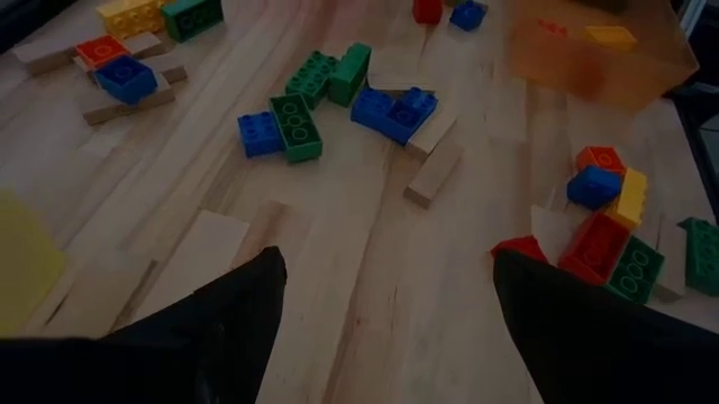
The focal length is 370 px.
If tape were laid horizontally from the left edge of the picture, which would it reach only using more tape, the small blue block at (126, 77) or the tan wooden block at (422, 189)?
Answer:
The tan wooden block.
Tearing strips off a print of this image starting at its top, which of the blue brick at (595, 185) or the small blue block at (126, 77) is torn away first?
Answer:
The small blue block.
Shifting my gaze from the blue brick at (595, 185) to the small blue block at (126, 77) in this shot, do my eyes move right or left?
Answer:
Left.
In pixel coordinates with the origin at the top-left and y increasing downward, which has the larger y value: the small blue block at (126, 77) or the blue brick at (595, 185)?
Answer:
The blue brick.
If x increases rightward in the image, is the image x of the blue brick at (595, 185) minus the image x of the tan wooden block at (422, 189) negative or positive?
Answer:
Positive.
